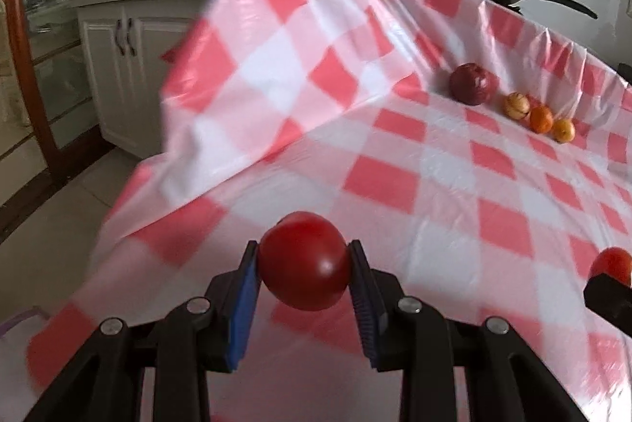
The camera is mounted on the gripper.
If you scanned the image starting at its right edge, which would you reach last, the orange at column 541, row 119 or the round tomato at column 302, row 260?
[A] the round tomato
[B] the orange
[A] the round tomato
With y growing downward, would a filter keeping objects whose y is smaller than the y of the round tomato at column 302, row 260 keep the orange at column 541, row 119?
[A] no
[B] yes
[B] yes
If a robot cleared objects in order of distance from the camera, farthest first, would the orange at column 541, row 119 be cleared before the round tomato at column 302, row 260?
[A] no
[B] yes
[B] yes
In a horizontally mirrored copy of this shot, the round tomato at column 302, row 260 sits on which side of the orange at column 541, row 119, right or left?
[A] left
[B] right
[B] right
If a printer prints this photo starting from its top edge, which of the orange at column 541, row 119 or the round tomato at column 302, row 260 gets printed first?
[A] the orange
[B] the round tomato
[A] the orange
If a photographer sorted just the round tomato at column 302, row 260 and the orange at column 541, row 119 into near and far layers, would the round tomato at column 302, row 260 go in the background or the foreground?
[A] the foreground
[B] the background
[A] the foreground
